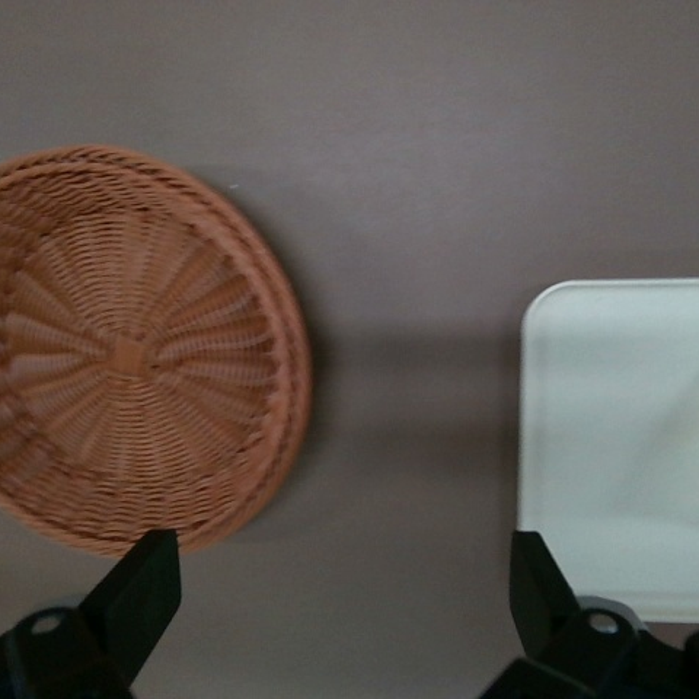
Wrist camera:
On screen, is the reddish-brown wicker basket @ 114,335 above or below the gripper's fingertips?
The reddish-brown wicker basket @ 114,335 appears above the gripper's fingertips in the photo.
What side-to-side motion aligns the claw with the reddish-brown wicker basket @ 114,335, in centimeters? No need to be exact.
It's 20 cm left.
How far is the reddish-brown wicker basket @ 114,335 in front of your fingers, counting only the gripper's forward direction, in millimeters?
About 273 mm along the axis.
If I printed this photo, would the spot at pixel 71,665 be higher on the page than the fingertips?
No.
